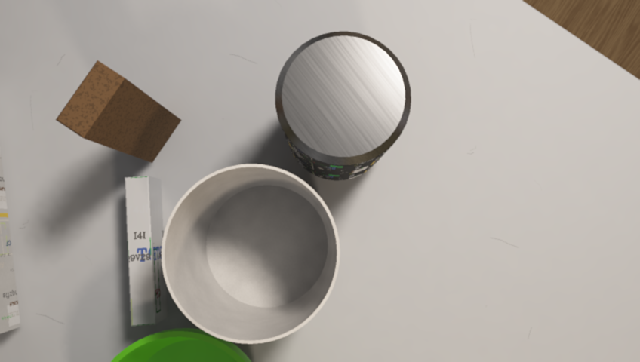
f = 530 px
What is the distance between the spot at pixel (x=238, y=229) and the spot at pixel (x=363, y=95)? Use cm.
15.1 cm

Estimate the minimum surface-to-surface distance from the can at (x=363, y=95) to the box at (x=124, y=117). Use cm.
7.8 cm

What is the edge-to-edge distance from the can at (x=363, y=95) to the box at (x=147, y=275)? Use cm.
9.7 cm

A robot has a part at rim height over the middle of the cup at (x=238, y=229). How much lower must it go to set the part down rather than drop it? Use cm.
9.0 cm

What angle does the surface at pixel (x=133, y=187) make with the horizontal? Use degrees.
0 deg

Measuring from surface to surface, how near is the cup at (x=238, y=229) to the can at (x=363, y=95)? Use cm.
1.2 cm

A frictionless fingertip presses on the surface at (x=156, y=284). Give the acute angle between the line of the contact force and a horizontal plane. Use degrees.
1 deg

